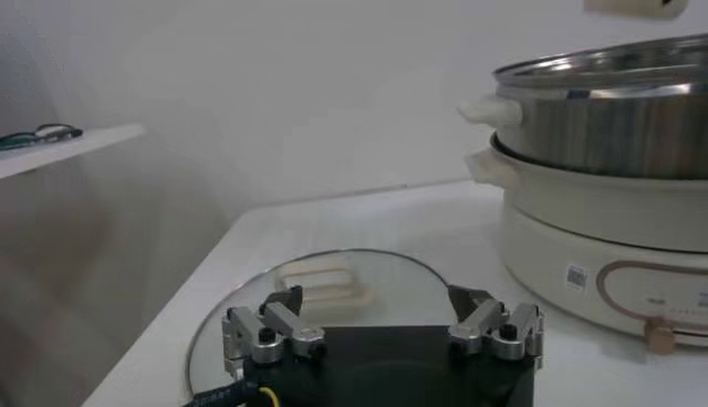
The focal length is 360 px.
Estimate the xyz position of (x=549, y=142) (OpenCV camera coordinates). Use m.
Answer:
(0.159, -0.054, 0.299)

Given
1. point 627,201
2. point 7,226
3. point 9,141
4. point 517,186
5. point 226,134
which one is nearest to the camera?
point 627,201

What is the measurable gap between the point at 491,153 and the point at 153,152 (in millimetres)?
659

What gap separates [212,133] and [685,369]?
0.740 m

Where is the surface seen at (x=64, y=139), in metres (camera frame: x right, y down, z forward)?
(-0.430, -0.098, 0.528)

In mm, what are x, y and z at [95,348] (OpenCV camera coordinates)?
(-681, 368, 935)

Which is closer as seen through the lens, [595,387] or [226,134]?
[595,387]

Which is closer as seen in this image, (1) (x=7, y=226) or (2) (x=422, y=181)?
(2) (x=422, y=181)

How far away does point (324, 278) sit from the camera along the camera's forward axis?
0.377 meters

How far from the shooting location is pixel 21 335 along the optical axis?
926mm

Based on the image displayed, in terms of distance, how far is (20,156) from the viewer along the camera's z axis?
0.418 metres

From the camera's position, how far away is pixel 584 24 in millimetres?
612

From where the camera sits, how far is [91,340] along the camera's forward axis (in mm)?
924

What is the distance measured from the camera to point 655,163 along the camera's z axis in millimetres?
242

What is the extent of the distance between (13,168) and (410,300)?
46.5 centimetres

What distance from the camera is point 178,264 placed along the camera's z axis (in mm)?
828

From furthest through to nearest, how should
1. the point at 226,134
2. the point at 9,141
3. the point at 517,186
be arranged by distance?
the point at 226,134
the point at 9,141
the point at 517,186

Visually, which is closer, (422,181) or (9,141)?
(9,141)

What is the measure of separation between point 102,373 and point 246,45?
937 millimetres

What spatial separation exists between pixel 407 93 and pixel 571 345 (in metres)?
0.495

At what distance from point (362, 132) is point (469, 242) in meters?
0.313

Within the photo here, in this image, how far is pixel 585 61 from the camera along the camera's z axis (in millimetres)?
447

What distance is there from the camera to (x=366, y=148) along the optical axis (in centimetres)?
71.0
